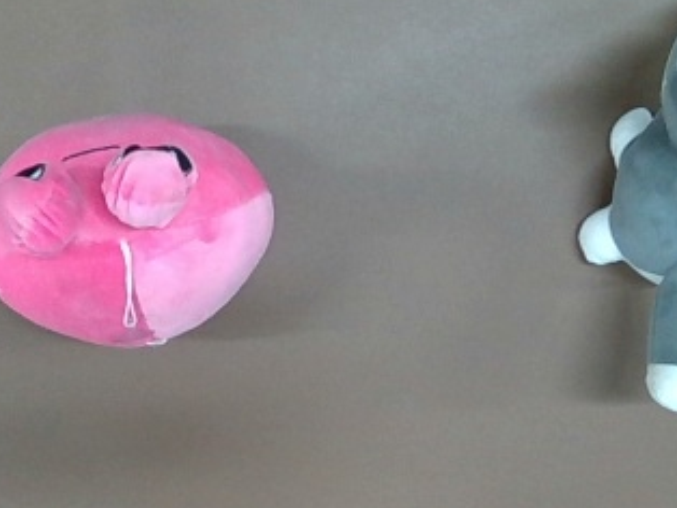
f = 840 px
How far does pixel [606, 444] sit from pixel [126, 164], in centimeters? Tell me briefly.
~43.2 cm
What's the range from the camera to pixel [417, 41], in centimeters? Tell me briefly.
Somewhere near 60.6 cm.
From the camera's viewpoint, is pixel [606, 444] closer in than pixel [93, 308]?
nope
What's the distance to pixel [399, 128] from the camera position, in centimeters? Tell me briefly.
The camera is 61.2 cm from pixel [399, 128].
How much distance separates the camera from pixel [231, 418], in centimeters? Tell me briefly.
Looks like 63.0 cm.
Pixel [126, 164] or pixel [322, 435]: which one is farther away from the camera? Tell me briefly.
Looks like pixel [322, 435].
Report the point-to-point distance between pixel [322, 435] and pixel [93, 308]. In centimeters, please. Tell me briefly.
The distance is about 22.3 cm.
